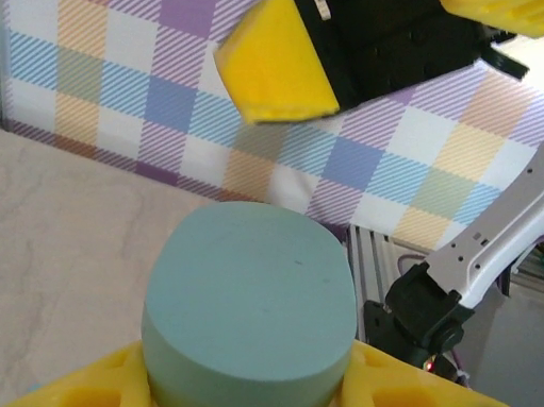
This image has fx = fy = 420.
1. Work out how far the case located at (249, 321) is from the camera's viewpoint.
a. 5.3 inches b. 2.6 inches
b
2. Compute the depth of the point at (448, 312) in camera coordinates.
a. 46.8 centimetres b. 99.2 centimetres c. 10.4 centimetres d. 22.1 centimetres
a
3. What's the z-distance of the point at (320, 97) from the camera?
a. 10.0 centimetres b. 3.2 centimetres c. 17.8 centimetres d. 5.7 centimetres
c
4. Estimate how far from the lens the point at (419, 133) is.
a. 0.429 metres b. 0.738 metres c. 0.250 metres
b
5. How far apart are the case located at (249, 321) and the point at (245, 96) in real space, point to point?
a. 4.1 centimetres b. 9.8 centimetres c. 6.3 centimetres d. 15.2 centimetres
b
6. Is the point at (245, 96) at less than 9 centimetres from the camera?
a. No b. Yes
a
